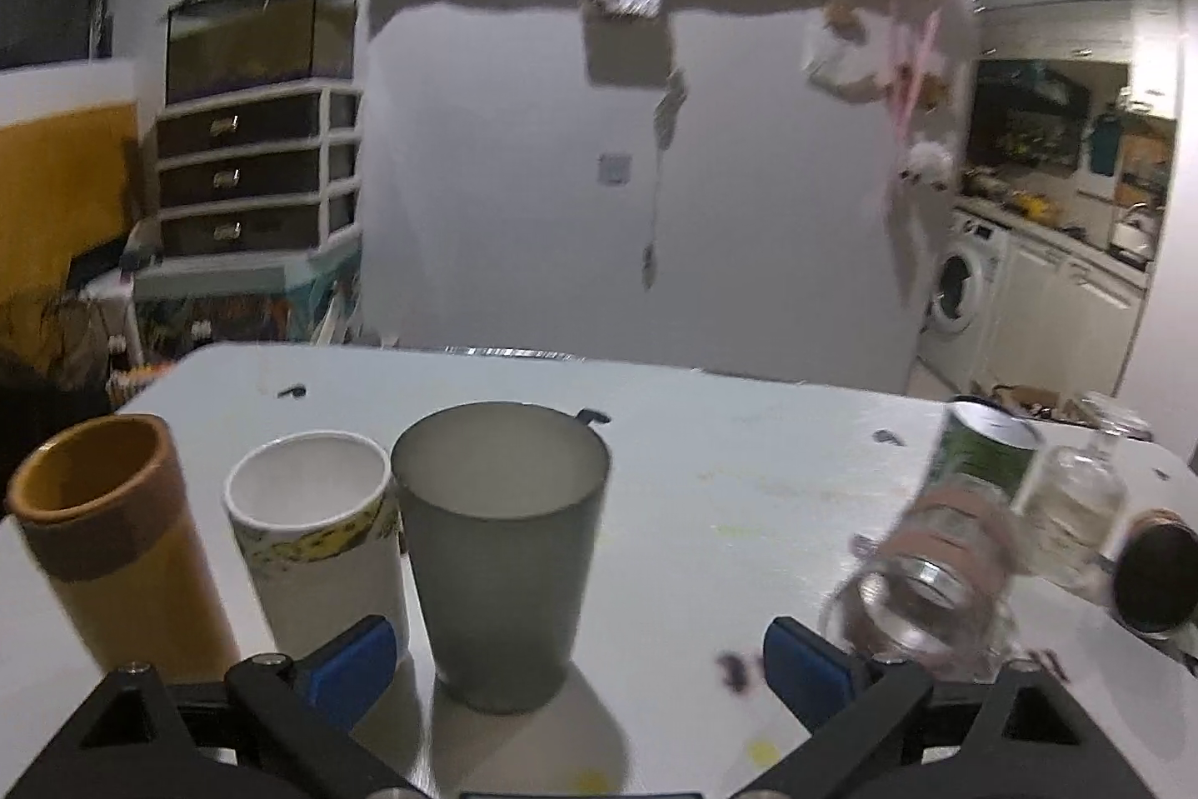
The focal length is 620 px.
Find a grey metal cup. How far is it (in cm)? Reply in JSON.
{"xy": [499, 486], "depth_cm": 24.4}
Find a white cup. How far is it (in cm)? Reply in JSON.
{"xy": [310, 501], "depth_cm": 21.5}
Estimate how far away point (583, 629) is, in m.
0.289
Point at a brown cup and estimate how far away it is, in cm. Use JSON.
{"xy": [133, 580], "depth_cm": 17.1}
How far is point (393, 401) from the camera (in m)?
0.467
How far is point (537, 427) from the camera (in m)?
0.232
